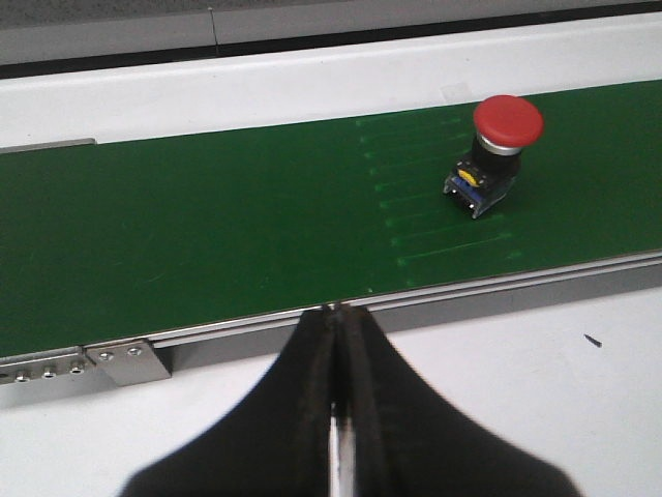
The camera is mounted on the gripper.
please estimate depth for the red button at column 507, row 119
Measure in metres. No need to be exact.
0.29 metres
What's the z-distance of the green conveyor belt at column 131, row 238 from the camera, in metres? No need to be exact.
0.32 metres
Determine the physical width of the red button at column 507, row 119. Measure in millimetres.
37 millimetres
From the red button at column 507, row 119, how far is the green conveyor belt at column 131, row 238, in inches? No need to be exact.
9 inches
